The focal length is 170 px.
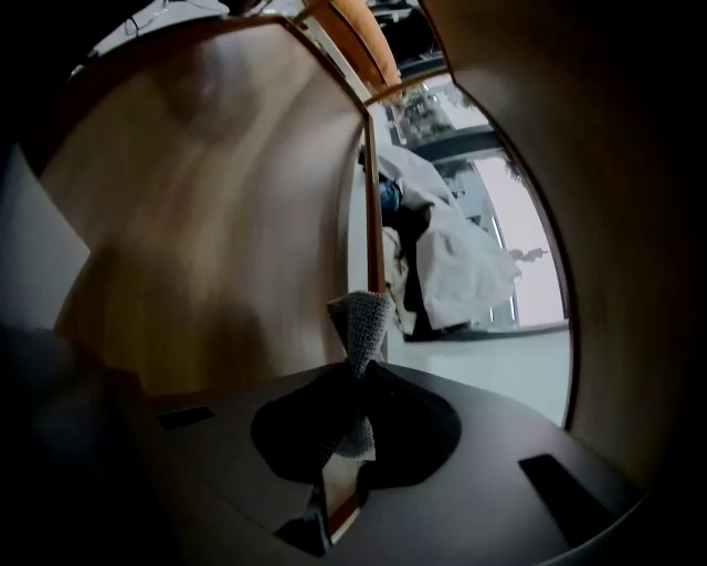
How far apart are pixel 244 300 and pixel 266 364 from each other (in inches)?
1.96

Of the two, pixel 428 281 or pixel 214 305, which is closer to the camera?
pixel 214 305

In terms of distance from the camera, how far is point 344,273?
0.219 meters

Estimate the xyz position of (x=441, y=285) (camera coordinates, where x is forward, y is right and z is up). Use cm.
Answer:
(29.3, 15.1, -0.7)

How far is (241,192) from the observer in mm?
102

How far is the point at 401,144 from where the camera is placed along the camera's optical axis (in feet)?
2.423

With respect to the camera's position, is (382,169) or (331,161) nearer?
(331,161)

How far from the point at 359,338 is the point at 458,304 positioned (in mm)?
249

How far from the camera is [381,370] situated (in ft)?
0.303

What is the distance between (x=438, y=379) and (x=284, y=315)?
0.118 m

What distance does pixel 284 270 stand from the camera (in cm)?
13.5

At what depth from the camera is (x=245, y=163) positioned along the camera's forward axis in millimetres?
103

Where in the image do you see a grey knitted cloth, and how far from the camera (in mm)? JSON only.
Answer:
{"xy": [362, 321], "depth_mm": 105}

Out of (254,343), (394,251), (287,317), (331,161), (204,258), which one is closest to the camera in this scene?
(204,258)

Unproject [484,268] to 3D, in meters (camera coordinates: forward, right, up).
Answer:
(0.267, 0.230, 0.026)

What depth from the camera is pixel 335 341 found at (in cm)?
18.3

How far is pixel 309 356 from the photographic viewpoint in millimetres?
145

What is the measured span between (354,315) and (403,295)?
0.927ft
